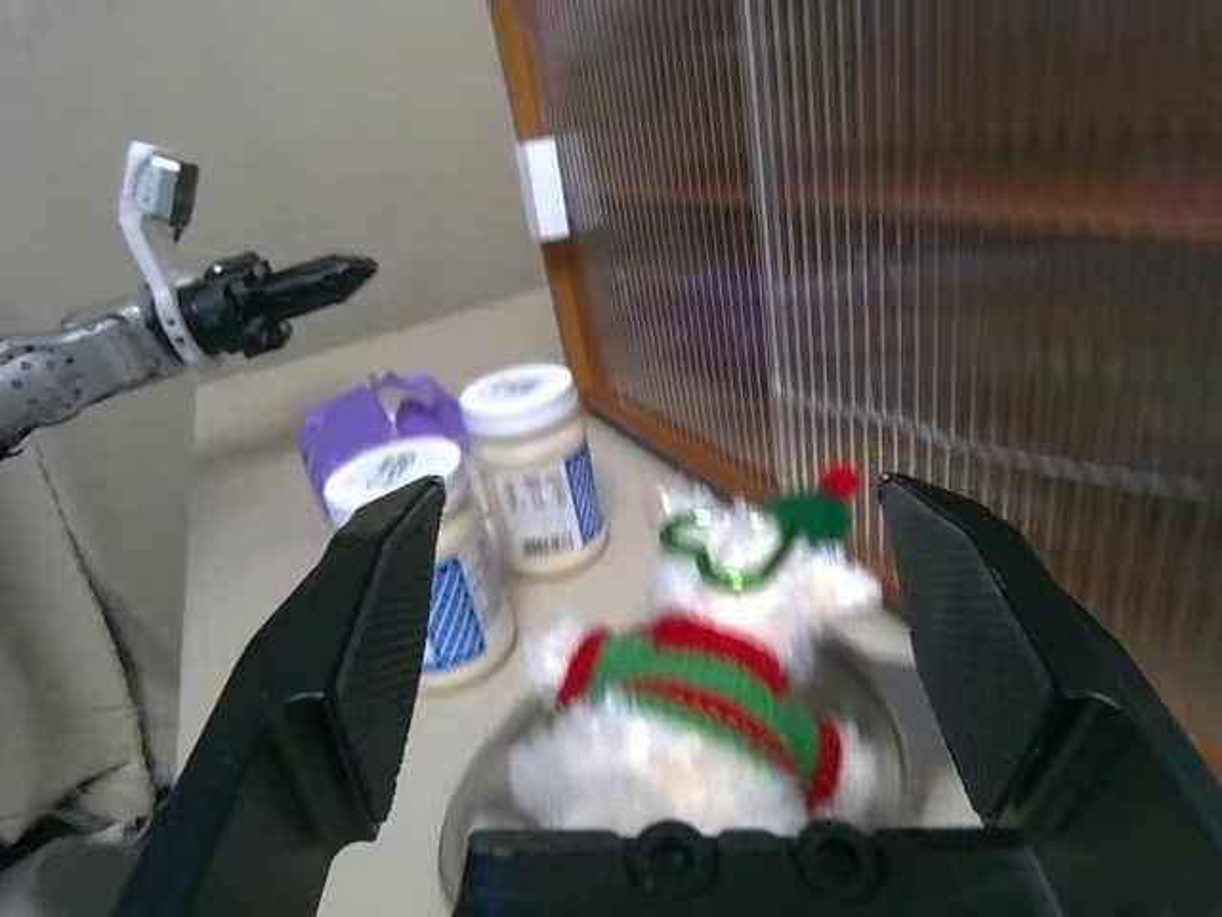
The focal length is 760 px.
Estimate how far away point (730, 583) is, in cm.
22.0
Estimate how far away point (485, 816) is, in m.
0.26
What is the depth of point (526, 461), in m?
0.35
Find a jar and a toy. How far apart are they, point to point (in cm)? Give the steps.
Jar: at (524, 415), depth: about 33.8 cm
Toy: at (680, 725), depth: about 20.2 cm
Difference across the image: about 10.7 cm
Depth difference = 33.8 - 20.2 = 13.6 cm
Total distance = sqrt(difference across the image^2 + depth difference^2) = sqrt(10.7^2 + 13.6^2) = 17.3 cm
